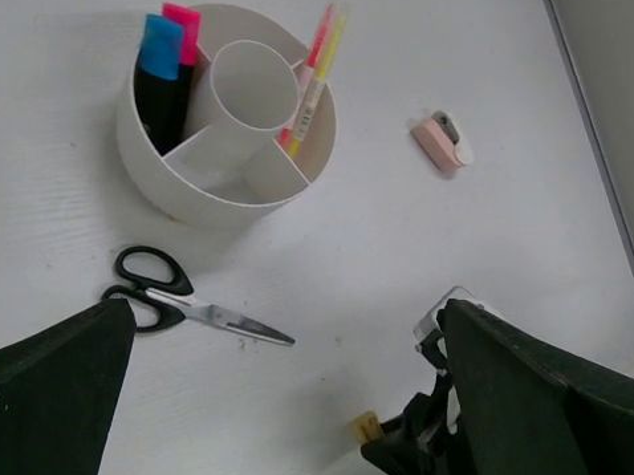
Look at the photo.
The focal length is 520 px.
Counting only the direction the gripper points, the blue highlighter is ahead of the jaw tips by 21.3 cm.
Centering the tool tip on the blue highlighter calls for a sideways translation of 8.7 cm left.
